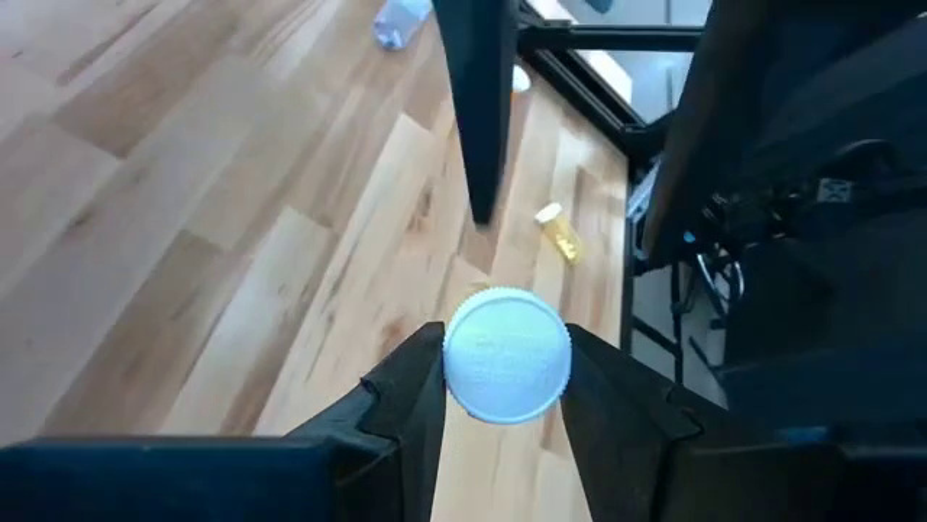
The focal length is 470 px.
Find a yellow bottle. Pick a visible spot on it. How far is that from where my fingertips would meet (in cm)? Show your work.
Where the fingertips would meet: pixel (510, 347), depth ≈ 11.0 cm
Yellow bottle: pixel (565, 239), depth ≈ 50.1 cm
Ahead = object depth − fingertip depth = 50.1 − 11.0 = 39.1 cm
Right of the fingertips ≈ 9.5 cm
Down from the fingertips ≈ -4.6 cm
Straight-line distance = √(ahead² + right² + down²) = √(39.1² + 9.5² + (-4.6)²) = 40.5 cm
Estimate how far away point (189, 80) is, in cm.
30.6
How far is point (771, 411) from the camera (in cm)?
201.1
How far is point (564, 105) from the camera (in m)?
0.600
